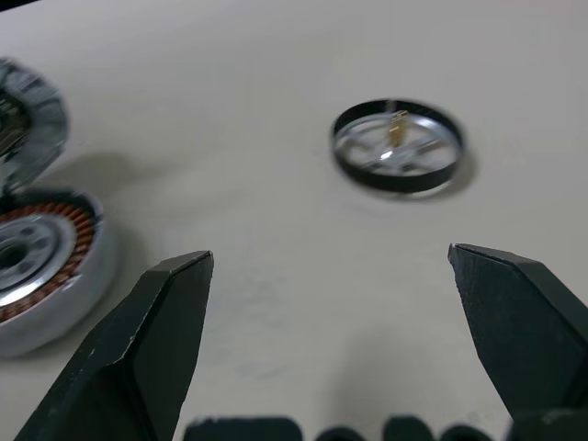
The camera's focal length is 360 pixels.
<question>From the surface at [53, 253], how far is the surface at [335, 359] (cm)?</question>
<answer>14.7</answer>
<question>How far from the surface at [413, 114] is the surface at [511, 317] (cm)?</question>
<answer>21.9</answer>
<question>From where the camera stands, is the surface at [68, 367] or the surface at [335, 359] closer?</question>
<answer>surface at [68, 367]</answer>
<question>please estimate depth for the surface at [53, 253]
Give it in cm.</question>
<answer>18.0</answer>
<question>From the viewpoint of this shot, is the surface at [413, 114] under 10 cm away? Yes or no?</question>
<answer>No.</answer>
